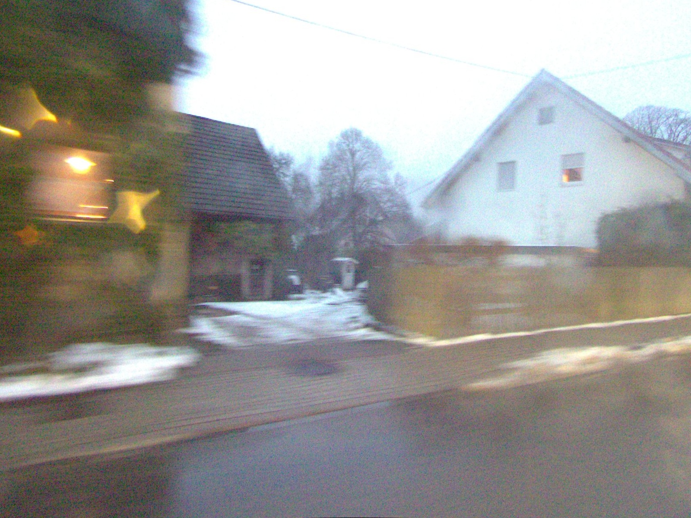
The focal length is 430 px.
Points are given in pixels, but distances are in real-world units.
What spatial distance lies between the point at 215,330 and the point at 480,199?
48.4 ft

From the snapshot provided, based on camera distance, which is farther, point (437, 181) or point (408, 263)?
point (437, 181)

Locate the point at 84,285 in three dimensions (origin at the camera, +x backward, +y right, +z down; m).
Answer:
(-5.96, -3.58, 0.36)

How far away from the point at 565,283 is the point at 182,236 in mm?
7473

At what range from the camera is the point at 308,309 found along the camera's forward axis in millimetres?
14231

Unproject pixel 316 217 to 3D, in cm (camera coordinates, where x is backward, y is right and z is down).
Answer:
(-2791, -188, -260)

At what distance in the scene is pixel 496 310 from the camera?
7.69m

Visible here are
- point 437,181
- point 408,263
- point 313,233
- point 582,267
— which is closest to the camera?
point 408,263

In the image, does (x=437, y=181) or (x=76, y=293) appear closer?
(x=76, y=293)

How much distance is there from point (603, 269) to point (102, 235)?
386 inches

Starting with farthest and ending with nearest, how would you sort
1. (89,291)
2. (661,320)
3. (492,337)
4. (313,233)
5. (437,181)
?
(313,233) > (437,181) > (661,320) > (492,337) > (89,291)

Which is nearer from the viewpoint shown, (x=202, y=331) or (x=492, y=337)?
(x=492, y=337)

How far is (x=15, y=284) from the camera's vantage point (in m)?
5.53

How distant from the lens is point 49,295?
570cm

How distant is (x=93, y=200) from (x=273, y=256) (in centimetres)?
1373

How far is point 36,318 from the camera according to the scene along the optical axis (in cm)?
526

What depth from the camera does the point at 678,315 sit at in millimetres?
10772

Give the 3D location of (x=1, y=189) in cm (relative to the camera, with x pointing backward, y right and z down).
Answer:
(-509, -400, -78)

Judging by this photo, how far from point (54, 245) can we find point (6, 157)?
1.20 metres

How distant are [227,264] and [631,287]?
15301 mm

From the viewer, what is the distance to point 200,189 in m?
18.4

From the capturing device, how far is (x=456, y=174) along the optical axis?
21.1 m

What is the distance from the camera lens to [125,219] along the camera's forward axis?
6.40 meters
